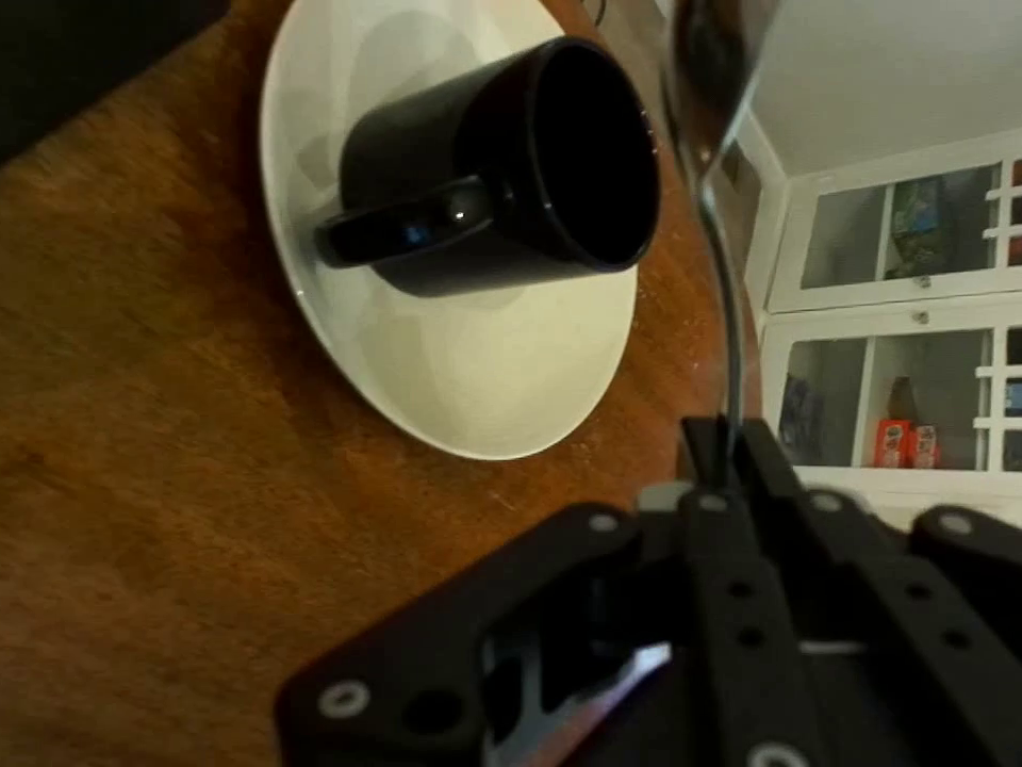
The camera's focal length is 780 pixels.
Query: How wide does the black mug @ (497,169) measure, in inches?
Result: 3.0
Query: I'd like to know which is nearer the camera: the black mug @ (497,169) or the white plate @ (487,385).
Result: black mug
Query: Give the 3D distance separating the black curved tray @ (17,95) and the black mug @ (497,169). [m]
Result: 0.130
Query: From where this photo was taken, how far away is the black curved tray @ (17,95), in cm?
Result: 20.5
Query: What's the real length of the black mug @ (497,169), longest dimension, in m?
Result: 0.123
